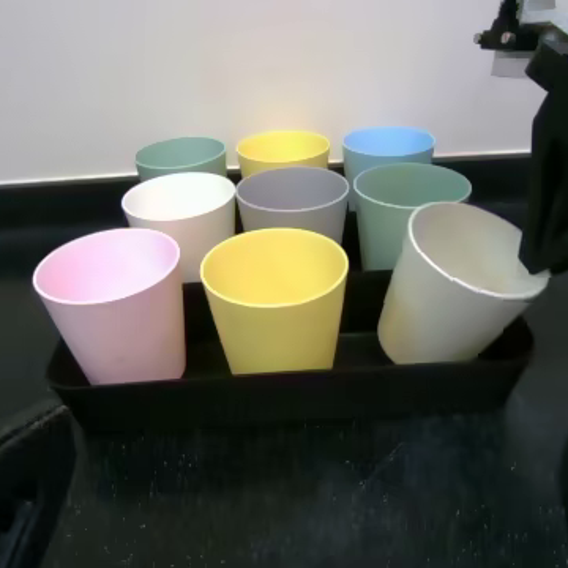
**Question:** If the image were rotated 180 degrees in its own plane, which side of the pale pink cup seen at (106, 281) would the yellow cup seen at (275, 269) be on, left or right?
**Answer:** left

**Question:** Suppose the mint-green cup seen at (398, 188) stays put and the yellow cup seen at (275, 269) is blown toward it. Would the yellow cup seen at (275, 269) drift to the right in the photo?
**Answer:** yes

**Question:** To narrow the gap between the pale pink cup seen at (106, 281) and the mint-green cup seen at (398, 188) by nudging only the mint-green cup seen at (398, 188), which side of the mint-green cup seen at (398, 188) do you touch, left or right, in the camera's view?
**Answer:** right

